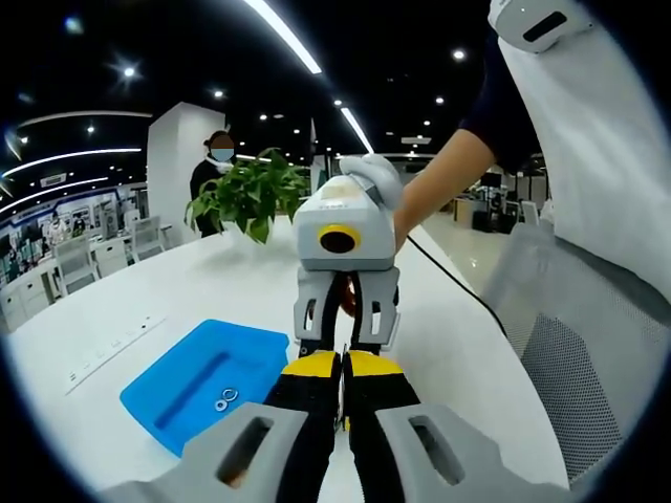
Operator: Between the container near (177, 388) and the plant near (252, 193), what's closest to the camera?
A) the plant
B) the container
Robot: B) the container
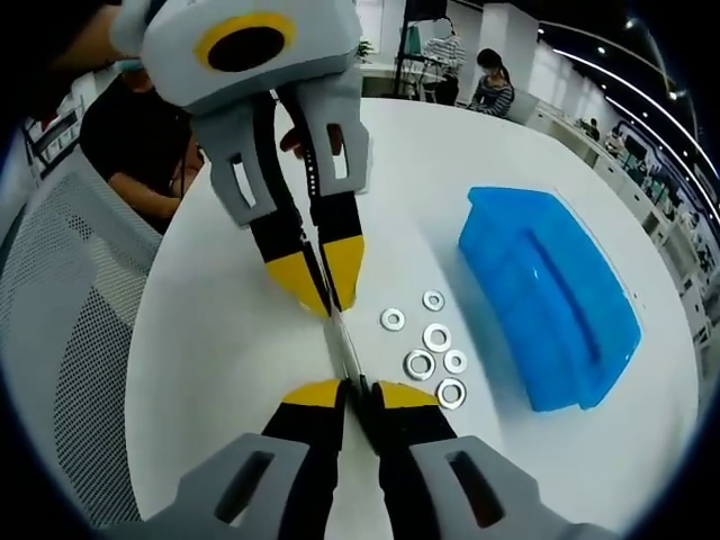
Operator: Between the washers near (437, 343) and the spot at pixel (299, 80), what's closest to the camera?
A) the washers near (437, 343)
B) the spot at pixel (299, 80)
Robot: B) the spot at pixel (299, 80)
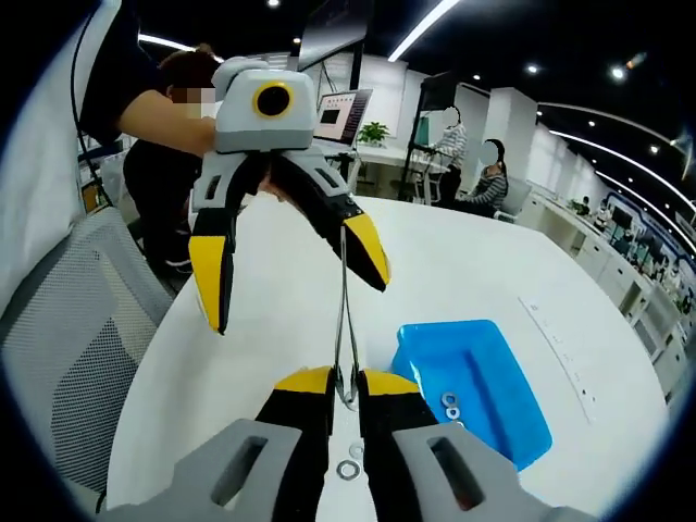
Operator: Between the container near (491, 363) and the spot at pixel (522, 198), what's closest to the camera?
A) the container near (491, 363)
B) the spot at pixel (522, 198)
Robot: A) the container near (491, 363)
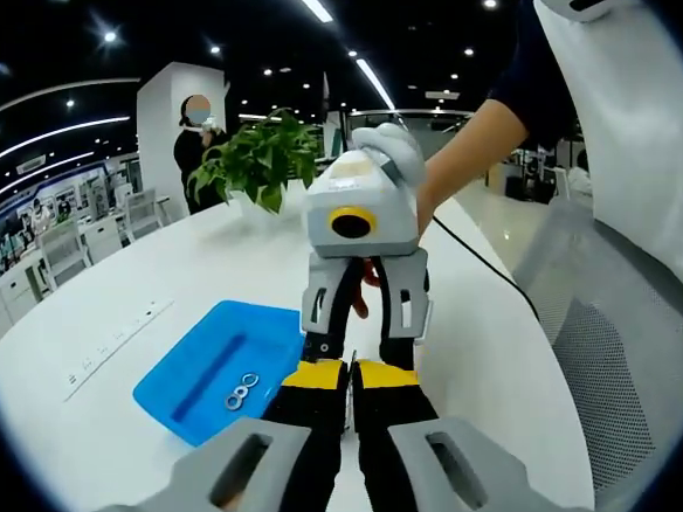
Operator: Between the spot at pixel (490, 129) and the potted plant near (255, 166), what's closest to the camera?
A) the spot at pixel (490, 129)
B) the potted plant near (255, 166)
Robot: A) the spot at pixel (490, 129)
